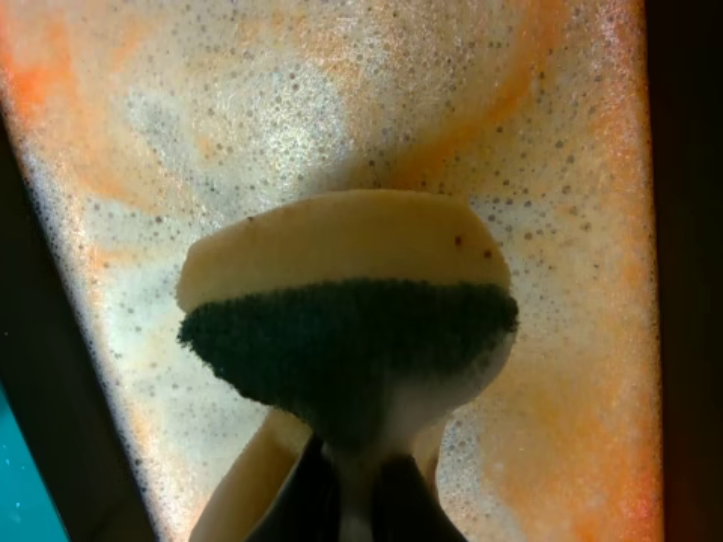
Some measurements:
(1) Not the pixel distance, the real one: how far is point (x=440, y=86) from point (x=363, y=336) (millimeters)? Number only.
Solution: 84
(2) Tell me the distance between the camera and point (x=167, y=428). Answer in millimeters. Number only.
Solution: 167
(3) Estimate the distance between the camera and point (x=616, y=142). Answer in millimeters. Number only.
Solution: 135
(4) How do point (x=588, y=207) and point (x=363, y=336) compare, which is closer to the camera?
Solution: point (x=363, y=336)
(5) Depth of point (x=140, y=259) from the viewer (millimeters)? Number only.
Solution: 151
